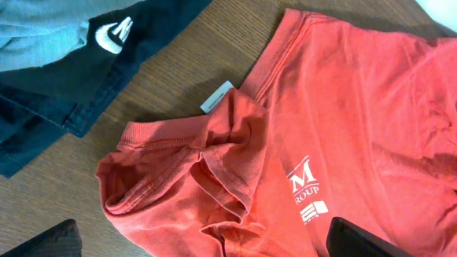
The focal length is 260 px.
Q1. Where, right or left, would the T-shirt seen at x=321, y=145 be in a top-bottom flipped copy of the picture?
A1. right

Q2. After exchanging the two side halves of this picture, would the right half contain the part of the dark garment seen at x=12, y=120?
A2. yes

